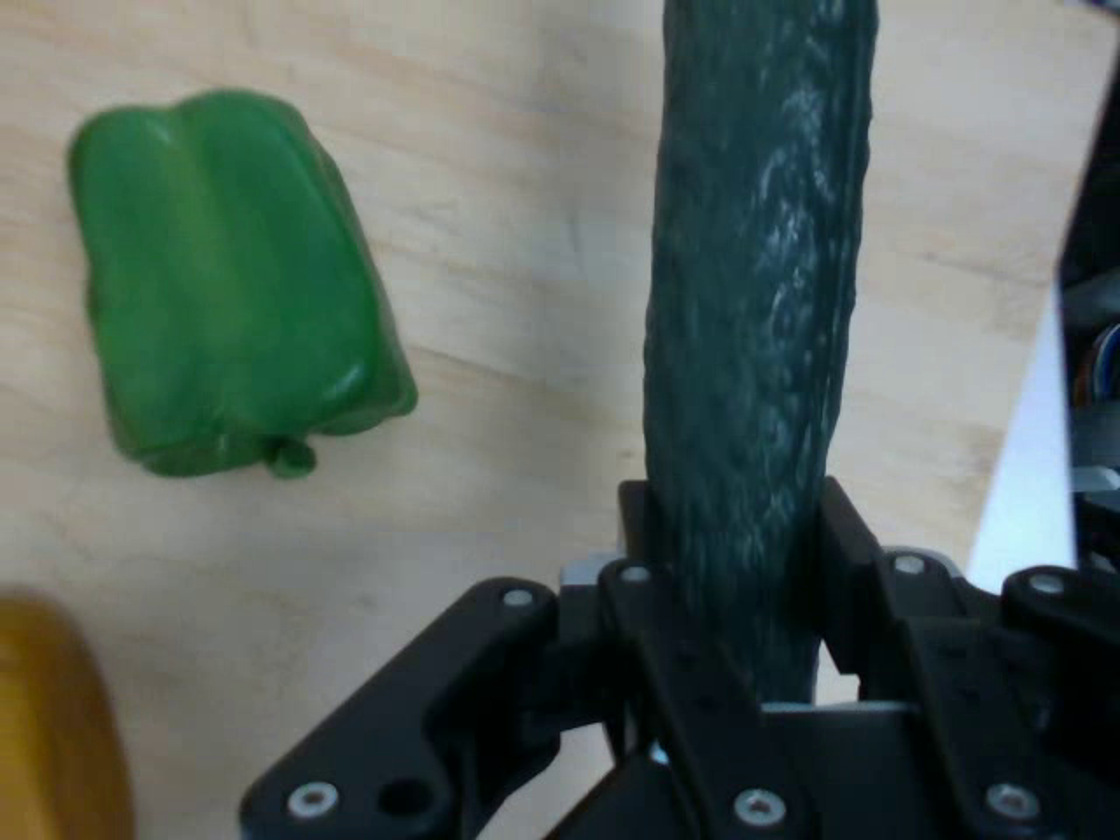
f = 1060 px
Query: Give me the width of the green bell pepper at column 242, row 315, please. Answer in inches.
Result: Just about 2.3 in.
